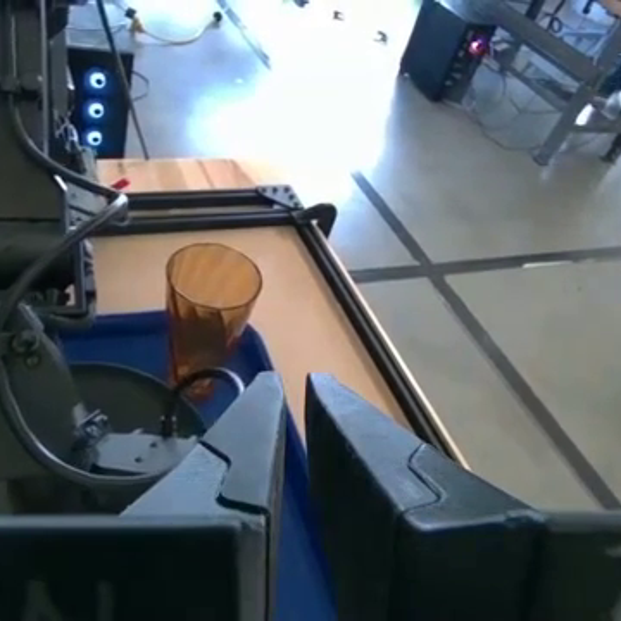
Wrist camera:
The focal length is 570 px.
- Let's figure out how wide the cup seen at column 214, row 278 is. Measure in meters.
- 0.077 m
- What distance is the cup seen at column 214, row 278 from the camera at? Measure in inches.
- 22.5 in
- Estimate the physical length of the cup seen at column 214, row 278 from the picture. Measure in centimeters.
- 12.3 cm
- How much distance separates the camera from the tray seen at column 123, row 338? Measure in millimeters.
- 676 mm
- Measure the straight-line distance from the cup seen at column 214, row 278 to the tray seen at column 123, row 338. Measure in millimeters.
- 171 mm
